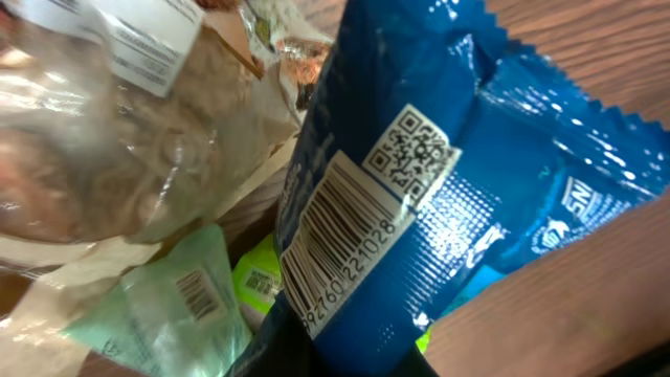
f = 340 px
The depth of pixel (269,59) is 14 cm.
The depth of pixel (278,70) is 15 cm.
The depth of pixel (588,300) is 29 cm.
